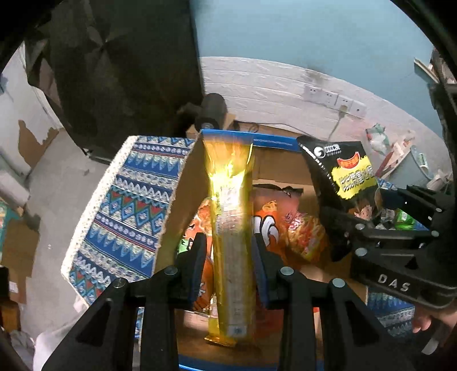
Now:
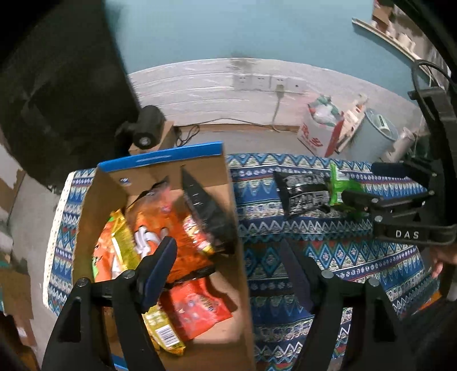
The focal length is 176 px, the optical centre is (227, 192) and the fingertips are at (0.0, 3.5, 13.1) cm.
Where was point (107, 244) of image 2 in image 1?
[205, 225]
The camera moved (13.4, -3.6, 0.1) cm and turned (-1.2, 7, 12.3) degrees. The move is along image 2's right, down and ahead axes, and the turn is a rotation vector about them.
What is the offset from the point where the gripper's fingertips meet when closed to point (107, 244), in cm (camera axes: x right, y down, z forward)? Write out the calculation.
Same point in image 1: (205, 225)
Lens distortion: too large to triangulate
Depth ≈ 20.3 cm
Right of the camera ≈ -17.3 cm
Down from the camera ≈ 7.6 cm
Offset = (right, down, depth) − fingertips = (-17.3, 7.6, 20.3) − (0.0, 3.5, 13.1) = (-17.3, 4.1, 7.2) cm
Between the fingers? no
